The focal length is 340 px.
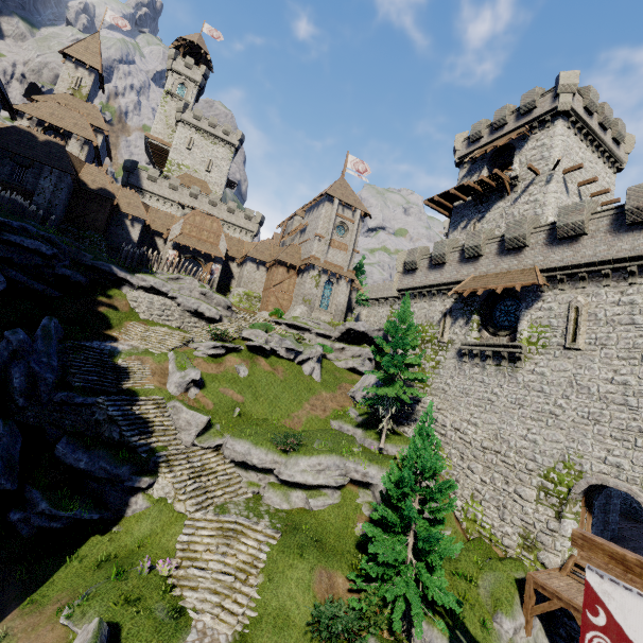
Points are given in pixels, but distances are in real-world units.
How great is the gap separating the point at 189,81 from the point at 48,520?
70469 millimetres

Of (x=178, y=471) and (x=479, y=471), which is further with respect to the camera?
(x=479, y=471)

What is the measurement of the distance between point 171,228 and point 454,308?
3179cm

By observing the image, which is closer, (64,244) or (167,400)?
(167,400)

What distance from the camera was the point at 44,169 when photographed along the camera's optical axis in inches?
1121

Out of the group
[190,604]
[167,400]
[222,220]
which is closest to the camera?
[190,604]

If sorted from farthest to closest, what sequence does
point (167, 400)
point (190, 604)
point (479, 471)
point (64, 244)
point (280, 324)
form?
point (280, 324)
point (64, 244)
point (167, 400)
point (479, 471)
point (190, 604)

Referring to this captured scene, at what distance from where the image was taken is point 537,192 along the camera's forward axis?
2662cm

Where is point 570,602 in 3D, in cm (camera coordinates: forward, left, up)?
(1260, -920, -1036)

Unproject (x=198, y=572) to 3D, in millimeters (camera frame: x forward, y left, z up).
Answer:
(13657, 4822, -9879)

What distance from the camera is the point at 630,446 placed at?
560 inches

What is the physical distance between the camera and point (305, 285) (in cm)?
4024

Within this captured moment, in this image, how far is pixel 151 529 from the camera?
15.3m

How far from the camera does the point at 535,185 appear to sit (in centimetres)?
2694

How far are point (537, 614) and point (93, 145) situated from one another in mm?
50717

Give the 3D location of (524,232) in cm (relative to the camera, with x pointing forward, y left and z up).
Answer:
(1977, -1201, 525)

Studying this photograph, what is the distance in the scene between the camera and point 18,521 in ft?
47.9

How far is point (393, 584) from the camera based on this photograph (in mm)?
13005

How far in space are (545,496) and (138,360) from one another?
24.9m

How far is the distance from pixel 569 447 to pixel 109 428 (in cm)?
2254

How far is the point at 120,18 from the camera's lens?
43.0 m

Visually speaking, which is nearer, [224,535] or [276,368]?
[224,535]

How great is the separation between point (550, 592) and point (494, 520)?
4339 millimetres
